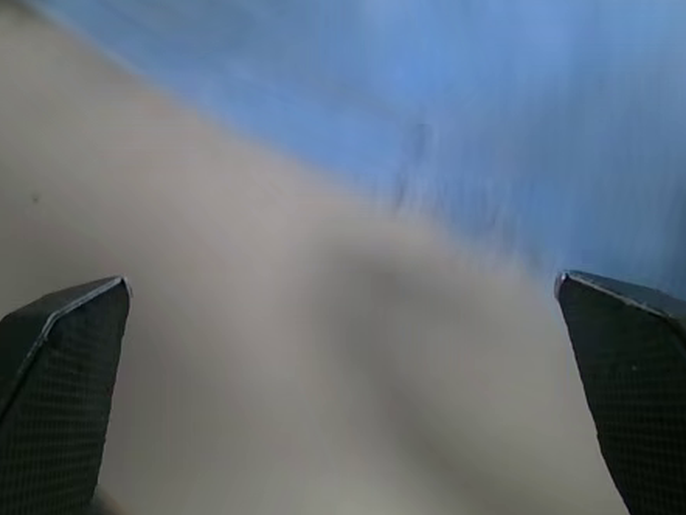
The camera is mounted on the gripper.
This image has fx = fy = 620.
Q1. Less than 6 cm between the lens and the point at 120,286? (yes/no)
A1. no

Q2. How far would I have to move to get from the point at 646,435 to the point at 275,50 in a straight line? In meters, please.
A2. Roughly 0.168 m in a straight line.

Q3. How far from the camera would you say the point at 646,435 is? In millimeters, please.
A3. The camera is 80 mm from the point at 646,435.

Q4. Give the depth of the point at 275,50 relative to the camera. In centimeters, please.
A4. Roughly 20.6 cm.

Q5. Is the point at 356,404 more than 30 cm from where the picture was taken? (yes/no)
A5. no

